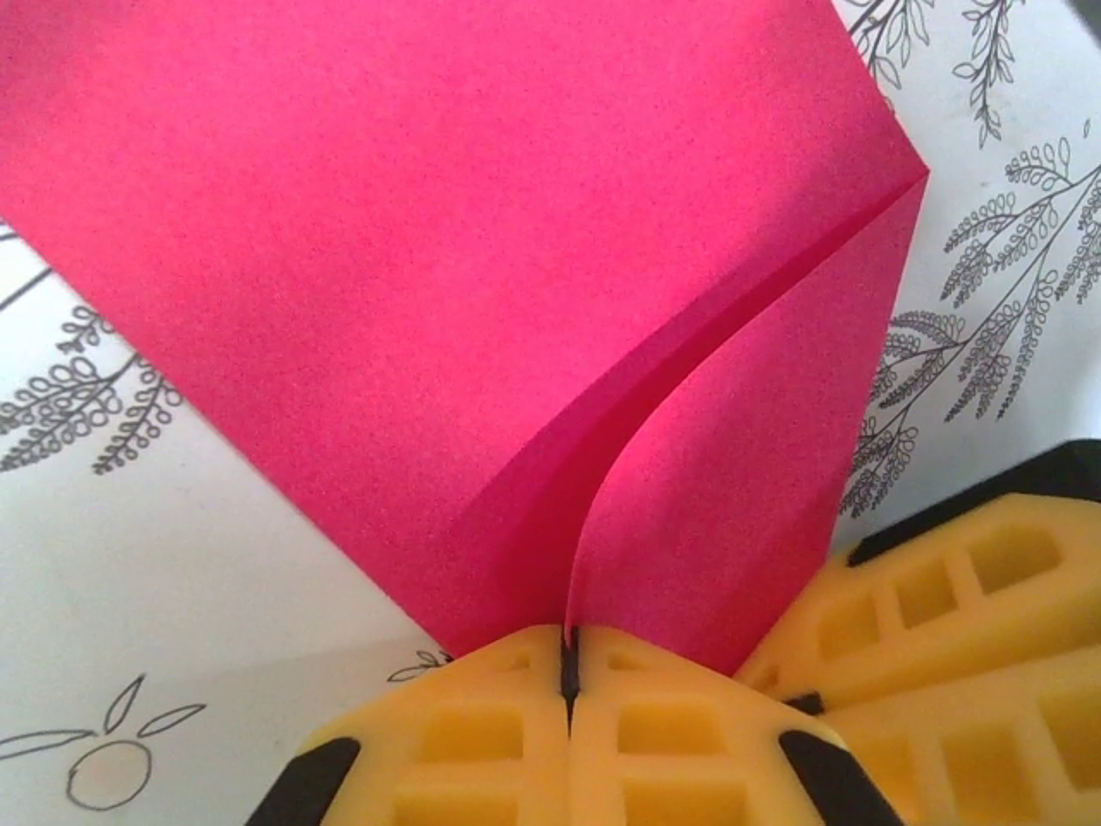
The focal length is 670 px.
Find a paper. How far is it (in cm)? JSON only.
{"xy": [499, 214], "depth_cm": 8.1}
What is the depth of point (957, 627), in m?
0.081
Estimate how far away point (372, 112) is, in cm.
7.3
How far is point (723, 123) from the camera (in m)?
0.090
